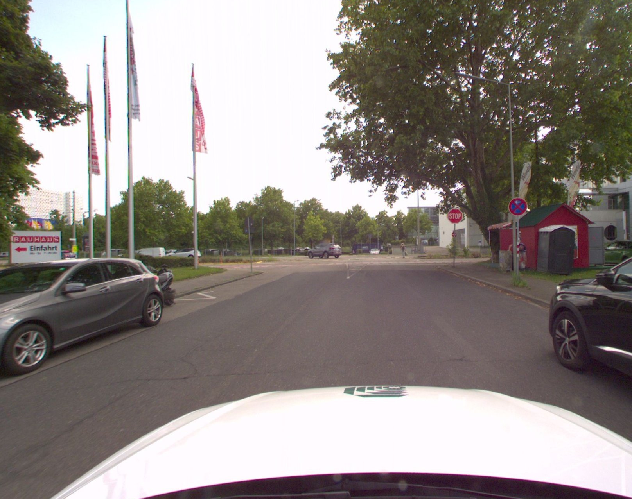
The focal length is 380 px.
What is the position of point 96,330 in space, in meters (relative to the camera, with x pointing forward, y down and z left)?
(6.80, 1.30, 3.49)

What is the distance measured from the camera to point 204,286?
15.5m

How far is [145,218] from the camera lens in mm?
78625

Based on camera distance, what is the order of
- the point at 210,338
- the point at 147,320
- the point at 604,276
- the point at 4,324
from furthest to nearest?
the point at 147,320
the point at 210,338
the point at 4,324
the point at 604,276

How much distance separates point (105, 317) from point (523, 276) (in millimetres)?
13835

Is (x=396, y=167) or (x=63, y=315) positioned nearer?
(x=63, y=315)

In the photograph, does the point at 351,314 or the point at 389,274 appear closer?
the point at 351,314

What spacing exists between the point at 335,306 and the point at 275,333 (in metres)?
2.80

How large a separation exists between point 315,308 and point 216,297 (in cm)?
459

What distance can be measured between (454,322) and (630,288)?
12.6ft

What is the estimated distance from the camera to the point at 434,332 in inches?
246

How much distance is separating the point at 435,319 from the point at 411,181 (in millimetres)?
19028

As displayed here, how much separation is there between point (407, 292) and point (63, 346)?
8094mm

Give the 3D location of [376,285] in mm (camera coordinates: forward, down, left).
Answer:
(13339, 1263, -2247)

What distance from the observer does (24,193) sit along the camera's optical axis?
23131mm

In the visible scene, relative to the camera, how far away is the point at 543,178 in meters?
22.4

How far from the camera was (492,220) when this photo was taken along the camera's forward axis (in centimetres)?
2224

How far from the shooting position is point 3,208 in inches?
849

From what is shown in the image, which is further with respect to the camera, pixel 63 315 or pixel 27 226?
pixel 27 226

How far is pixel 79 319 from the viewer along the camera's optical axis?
20.9ft

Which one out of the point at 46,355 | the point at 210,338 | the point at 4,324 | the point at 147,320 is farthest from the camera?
the point at 147,320

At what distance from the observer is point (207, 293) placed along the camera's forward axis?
13.8 metres

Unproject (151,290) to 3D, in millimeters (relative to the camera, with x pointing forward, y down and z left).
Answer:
(8055, 800, 3157)
